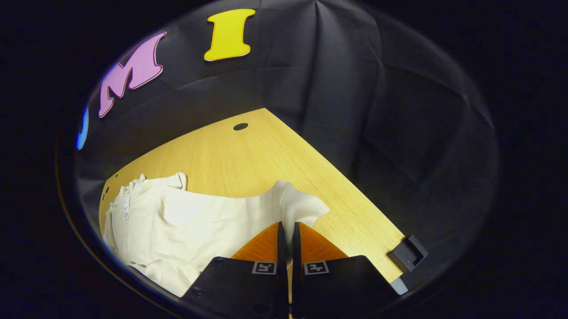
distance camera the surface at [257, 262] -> Looking through the camera, the surface at [257, 262] is about 0.065 m away.
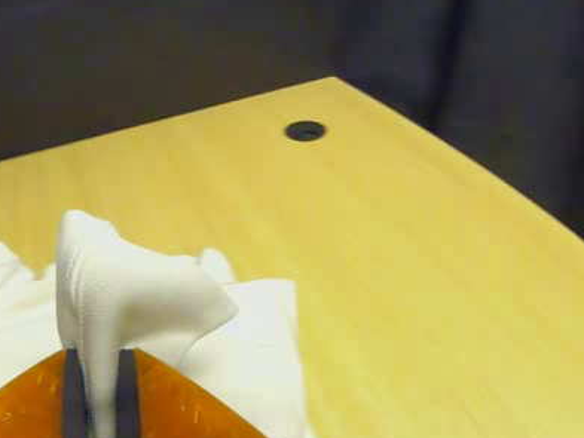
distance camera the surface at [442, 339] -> Looking through the camera, the surface at [442, 339] is about 0.354 m away.
